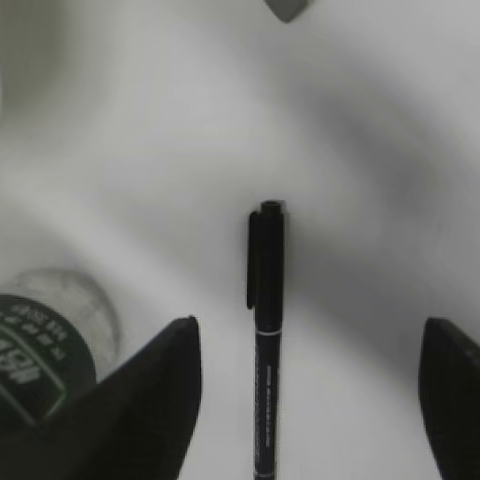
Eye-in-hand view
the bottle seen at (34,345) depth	15.1 centimetres.
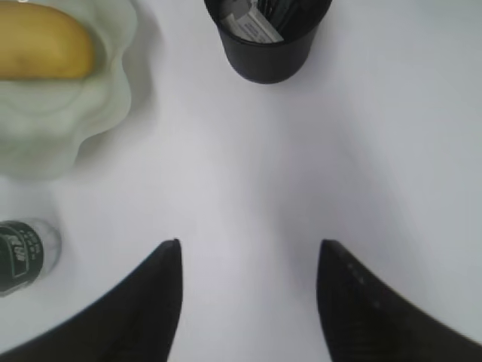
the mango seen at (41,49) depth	29.5 centimetres.
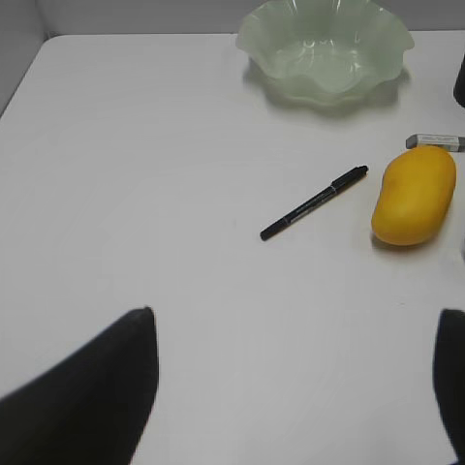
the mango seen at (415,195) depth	41.4 centimetres.
